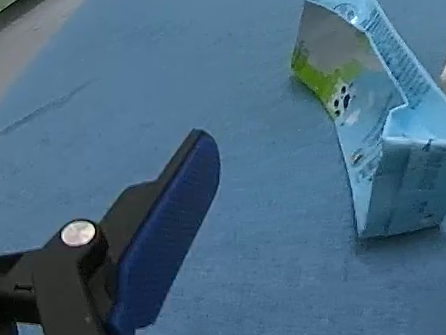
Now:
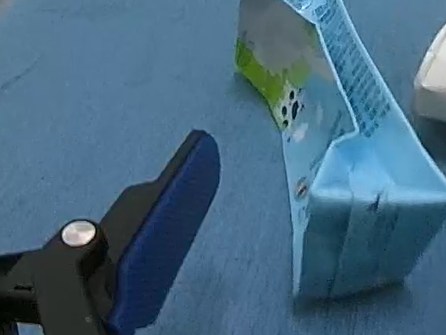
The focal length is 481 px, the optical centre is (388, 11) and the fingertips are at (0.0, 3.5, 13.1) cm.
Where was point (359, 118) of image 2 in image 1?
[407, 96]
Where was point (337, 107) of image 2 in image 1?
[388, 91]
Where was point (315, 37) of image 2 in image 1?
[366, 41]
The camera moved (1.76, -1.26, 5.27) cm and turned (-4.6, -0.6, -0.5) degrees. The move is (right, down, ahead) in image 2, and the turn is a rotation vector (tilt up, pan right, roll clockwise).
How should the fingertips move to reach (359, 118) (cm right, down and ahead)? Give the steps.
In image 1: (407, 96)
Lens distortion: small
Corrected for the turn = (407, 96) rotated by (4.6, 0.6, 0.5) degrees = (411, 57)
Parallax in y = 57 - 118 = -61 px
Pixels from centre = 57 - 11 = 46 px
Depth = (focal length * move down - pixels from centre * move ahead) / parallax = (481 * (-1.26) - 46 * 5.27) / (-61) = (-606.06 - 242.42) / (-61) = -848.48 / (-61) = 13.9 cm
Right of the camera = (x - centre x) * depth / focal length = (359 - 388) * 13.9 / 481 = -0.8 cm
Down from the camera = (y - centre y) * depth / focal length = (118 - 11) * 13.9 / 481 = 3.1 cm
From the fingertips = (right, down, depth) - fingertips = (-0.8, 3.1, 13.9) - (0.0, 3.5, 13.1) = (-0.8, -0.4, 0.8) cm
Is that point where the fingertips would close? maybe
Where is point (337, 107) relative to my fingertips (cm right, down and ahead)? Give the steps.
In image 1: (388, 91)
Lens distortion: small
Corrected for the turn = (388, 91) rotated by (4.6, 0.6, 0.5) degrees = (392, 52)
Parallax in x = 392 - 337 = 55 px
Pixels from centre = 392 - 388 = 4 px
Depth = (focal length * move right - pixels from centre * move ahead) / parallax = (481 * 1.76 - 4 * 5.27) / 55 = (846.56 - 21.08) / 55 = 825.48 / 55 = 15.0 cm
Right of the camera = (x - centre x) * depth / focal length = (337 - 388) * 15.0 / 481 = -1.6 cm
Down from the camera = (y - centre y) * depth / focal length = (107 - 11) * 15.0 / 481 = 3.0 cm
From the fingertips = (right, down, depth) - fingertips = (-1.6, 3.0, 15.0) - (0.0, 3.5, 13.1) = (-1.6, -0.5, 1.9) cm
Is that point where the fingertips would close? no
